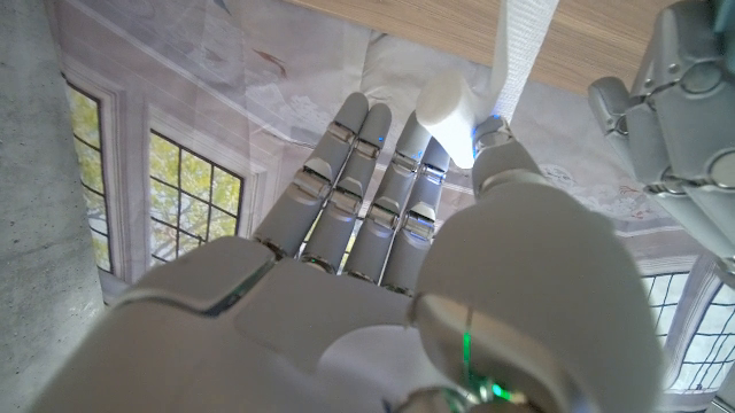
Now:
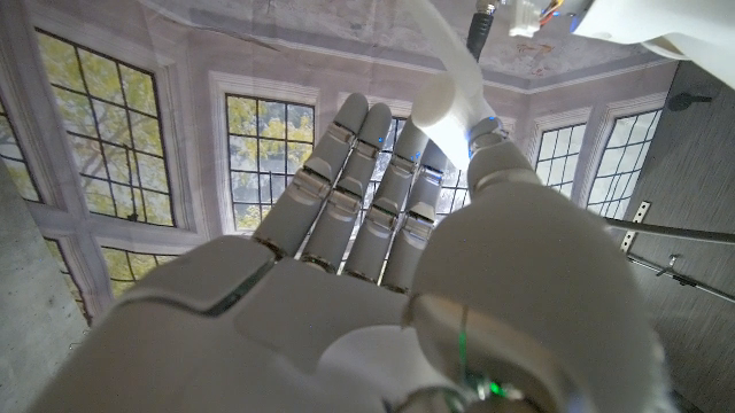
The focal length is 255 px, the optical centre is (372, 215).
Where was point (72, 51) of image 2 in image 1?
[177, 151]
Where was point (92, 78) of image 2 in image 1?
[187, 175]
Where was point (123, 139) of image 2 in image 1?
[199, 231]
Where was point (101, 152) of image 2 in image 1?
[176, 239]
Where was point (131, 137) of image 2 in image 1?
[207, 230]
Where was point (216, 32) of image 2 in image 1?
[311, 149]
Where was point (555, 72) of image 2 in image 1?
[658, 217]
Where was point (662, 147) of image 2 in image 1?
out of view
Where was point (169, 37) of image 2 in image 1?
[266, 148]
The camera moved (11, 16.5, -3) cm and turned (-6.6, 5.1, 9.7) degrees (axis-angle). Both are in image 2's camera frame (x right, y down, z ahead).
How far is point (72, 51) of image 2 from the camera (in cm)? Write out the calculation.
In image 1: (177, 151)
Lens distortion: small, but non-square pixels can throw off triangulation
Estimated depth ≈ 42.7 cm
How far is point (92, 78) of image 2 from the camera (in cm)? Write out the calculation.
In image 1: (187, 175)
Lens distortion: small, but non-square pixels can throw off triangulation
Estimated depth ≈ 44.4 cm
